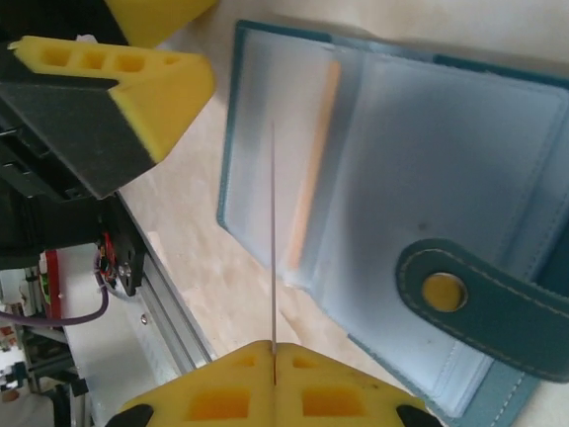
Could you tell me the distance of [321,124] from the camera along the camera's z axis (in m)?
0.150

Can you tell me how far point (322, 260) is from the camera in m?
0.155

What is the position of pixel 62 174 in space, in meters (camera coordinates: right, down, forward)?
(-0.094, -0.017, 0.161)

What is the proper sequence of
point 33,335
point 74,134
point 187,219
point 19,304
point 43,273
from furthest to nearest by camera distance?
point 33,335 → point 19,304 → point 43,273 → point 187,219 → point 74,134

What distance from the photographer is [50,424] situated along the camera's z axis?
2.369 metres

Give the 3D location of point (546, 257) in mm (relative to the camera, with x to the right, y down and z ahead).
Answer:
(64, 11, 96)

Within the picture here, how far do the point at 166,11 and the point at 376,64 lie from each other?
0.404ft

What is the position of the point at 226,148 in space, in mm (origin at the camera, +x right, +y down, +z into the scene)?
(-30, -33, 200)

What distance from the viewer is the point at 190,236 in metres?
0.264

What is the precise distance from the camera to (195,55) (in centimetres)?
14.0

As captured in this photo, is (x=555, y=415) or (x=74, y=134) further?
(x=74, y=134)

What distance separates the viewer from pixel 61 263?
0.732 m

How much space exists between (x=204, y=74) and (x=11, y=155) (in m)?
0.080

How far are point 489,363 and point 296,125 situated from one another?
108 mm

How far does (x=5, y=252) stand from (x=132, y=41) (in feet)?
0.772

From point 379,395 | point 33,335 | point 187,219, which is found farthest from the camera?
point 33,335

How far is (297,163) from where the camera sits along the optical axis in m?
0.161

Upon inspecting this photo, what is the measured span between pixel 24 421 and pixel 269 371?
301.8 centimetres

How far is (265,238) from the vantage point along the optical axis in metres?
0.191

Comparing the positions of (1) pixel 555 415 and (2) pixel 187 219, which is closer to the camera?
(1) pixel 555 415

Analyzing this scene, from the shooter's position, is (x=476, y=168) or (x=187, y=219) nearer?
(x=476, y=168)

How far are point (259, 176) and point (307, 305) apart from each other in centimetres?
6.5

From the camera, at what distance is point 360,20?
132 millimetres
